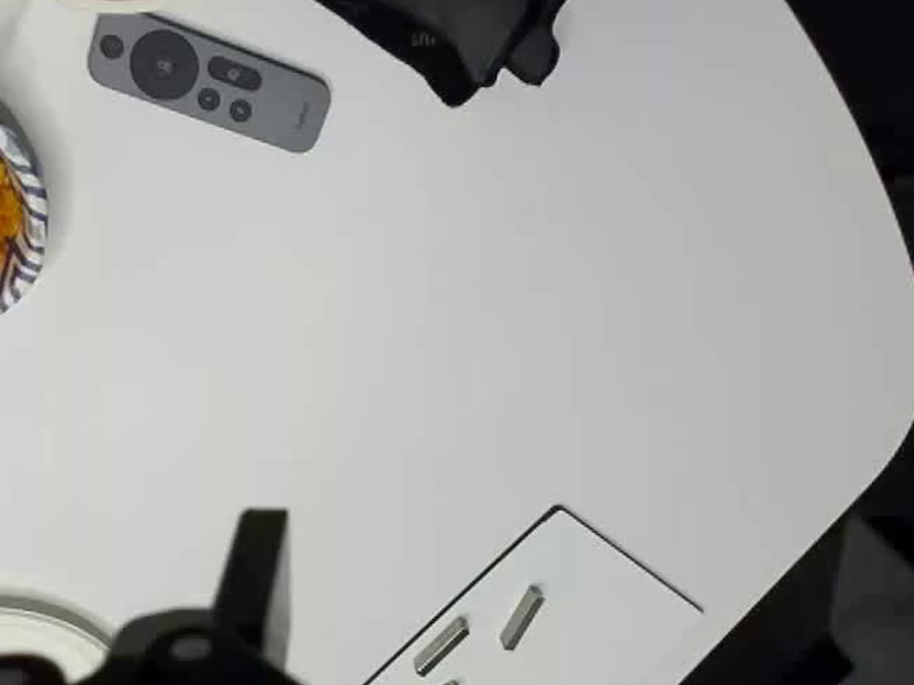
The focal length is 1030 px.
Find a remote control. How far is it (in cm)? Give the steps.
Location: (168, 65)
Opposite edges: (93, 37), (323, 121)
Size in the image = sqrt((323 - 93)^2 + (121 - 37)^2) = 245 px
Physical size ≈ 14.0 cm
Depth = focal length * physical size / size in the image = 1030 * 14.0 / 245 = 58.9 cm
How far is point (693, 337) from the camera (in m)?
0.76
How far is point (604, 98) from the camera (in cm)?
65.0
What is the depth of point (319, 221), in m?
0.66
